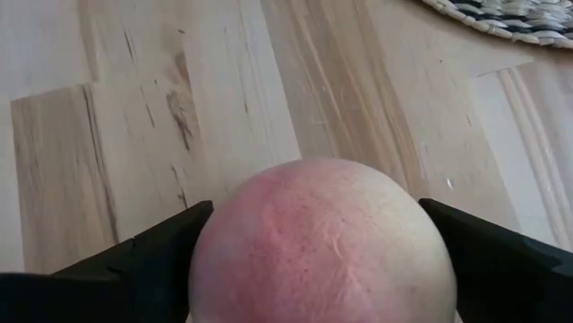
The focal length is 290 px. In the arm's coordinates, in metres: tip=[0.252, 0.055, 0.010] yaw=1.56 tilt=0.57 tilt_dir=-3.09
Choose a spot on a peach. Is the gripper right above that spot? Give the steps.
Peach: pixel (322, 242)
Spot straight below the gripper: (320, 210)
Error right in the picture ≈ -0.002 m
Error up in the picture ≈ -0.009 m
Picture right, in the arm's axes = (cos(yaw), sin(yaw)) = (cos(1.56), sin(1.56)) = (0.011, 1.000)
Picture up, in the arm's axes = (-sin(yaw), cos(yaw)) = (-1.000, 0.011)
Move = error right × picture right + error up × picture up = -0.002 × (0.011, 1.000) + (-0.009) × (-1.000, 0.011) = (0.009, -0.002) m
Target = tip + move = (0.252, 0.055) + (0.009, -0.002) = (0.261, 0.053) m
Length of the move = √(0.009² + (-0.002)²) = 0.009 m
Lined up (within 0.02 m)? 0.009 < 0.02, so yes
